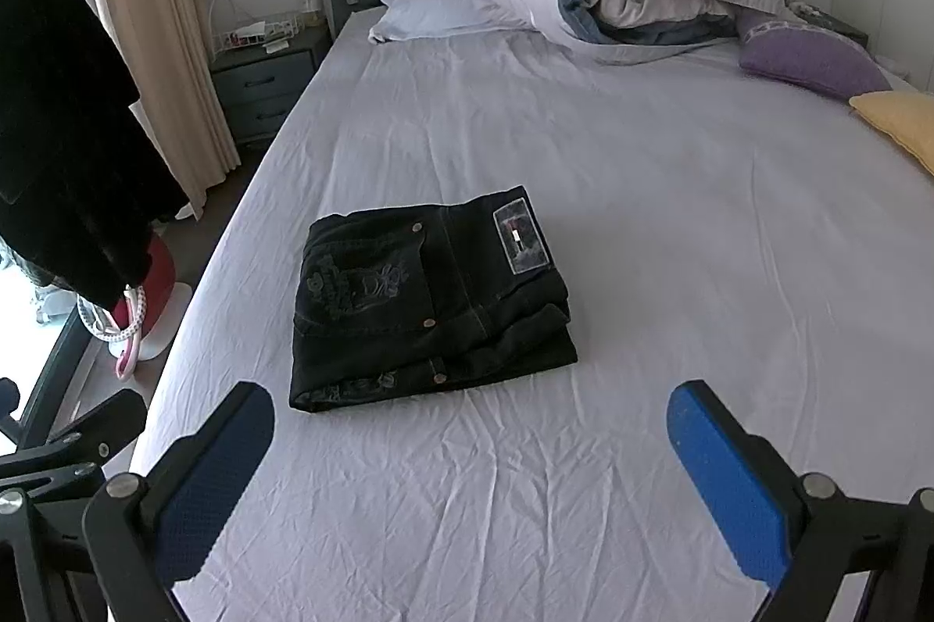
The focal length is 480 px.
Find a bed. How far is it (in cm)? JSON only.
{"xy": [624, 523], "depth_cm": 26.9}
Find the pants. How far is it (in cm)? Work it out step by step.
Location: (426, 301)
Edges: (293, 318), (561, 277)
Size in pixels = sqrt((561 - 293)**2 + (318 - 277)**2) = 271 px
Physical size ~ 23.7 cm
Depth = focal length * physical size / size in pixels = 480 * 23.7 / 271 = 42.0 cm
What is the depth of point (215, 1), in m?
1.71
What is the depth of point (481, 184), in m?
0.63
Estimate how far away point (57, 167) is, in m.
0.74
